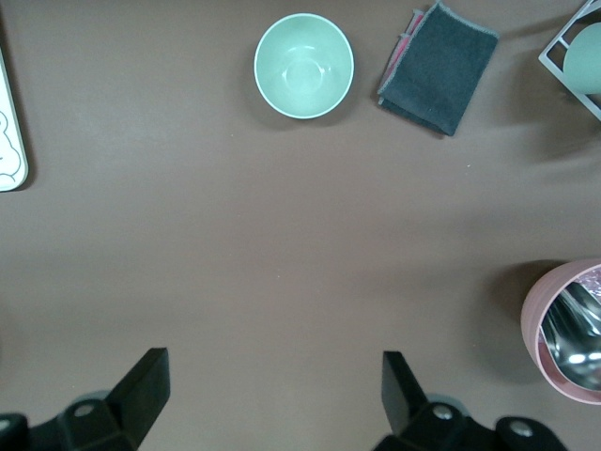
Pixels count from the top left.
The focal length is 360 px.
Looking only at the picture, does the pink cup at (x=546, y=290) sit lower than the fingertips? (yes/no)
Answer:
No.
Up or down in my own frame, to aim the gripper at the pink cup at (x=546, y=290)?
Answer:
Move the gripper down.
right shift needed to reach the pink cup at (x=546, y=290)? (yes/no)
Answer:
yes
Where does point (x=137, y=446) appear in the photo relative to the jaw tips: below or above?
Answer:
In the photo, point (x=137, y=446) is below the jaw tips.
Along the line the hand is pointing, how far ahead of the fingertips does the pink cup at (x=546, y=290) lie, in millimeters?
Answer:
I'd say 295 mm.
